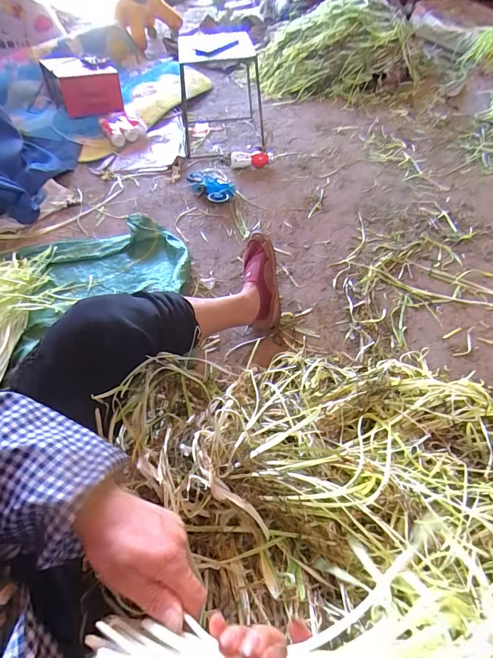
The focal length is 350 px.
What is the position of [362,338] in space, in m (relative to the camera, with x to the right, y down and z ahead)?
(0.269, 0.022, 0.807)

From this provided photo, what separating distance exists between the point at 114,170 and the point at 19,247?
497 mm

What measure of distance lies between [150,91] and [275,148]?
780 millimetres

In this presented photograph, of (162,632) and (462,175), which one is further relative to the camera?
(462,175)

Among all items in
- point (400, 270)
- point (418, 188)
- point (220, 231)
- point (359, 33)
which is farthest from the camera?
point (359, 33)

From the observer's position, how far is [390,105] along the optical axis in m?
1.76

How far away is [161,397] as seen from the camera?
58.1cm

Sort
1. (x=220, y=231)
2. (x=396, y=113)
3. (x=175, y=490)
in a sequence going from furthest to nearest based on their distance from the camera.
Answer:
(x=396, y=113), (x=220, y=231), (x=175, y=490)

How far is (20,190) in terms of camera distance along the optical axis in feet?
3.40

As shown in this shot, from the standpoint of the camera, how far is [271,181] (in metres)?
1.26

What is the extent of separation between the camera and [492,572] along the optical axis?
19.75 inches

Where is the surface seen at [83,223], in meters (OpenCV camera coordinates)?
(-0.525, -0.339, 1.122)

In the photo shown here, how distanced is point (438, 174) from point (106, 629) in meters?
1.55

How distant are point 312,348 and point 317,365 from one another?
0.07m

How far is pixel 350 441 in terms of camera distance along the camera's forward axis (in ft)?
2.06

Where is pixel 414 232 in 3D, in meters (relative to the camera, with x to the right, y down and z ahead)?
(0.513, -0.295, 1.063)

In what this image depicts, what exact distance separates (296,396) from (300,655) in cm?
46.8

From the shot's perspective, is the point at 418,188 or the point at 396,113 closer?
the point at 418,188

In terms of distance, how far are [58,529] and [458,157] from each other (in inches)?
67.94

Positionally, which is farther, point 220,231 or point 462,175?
point 462,175

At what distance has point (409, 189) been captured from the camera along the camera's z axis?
4.049 feet

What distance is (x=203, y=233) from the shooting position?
41.81 inches

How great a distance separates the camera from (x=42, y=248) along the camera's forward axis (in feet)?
3.32
